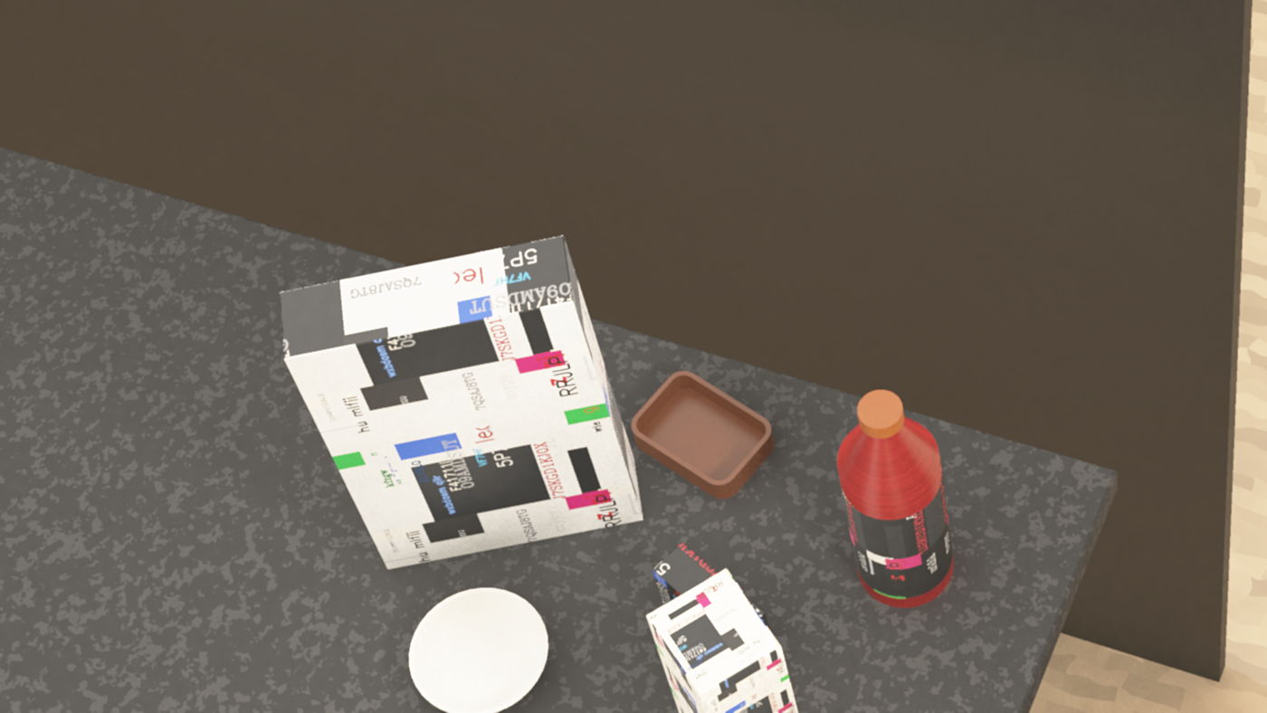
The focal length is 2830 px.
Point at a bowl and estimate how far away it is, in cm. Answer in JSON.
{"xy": [478, 651], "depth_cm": 207.1}
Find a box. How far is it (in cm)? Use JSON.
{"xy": [464, 402], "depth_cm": 194.6}
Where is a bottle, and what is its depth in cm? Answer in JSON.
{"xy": [895, 504], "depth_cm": 191.2}
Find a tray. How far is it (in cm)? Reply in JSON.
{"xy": [703, 434], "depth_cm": 214.0}
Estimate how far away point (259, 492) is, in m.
2.179
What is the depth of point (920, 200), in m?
2.369
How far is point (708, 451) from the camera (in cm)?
213.2
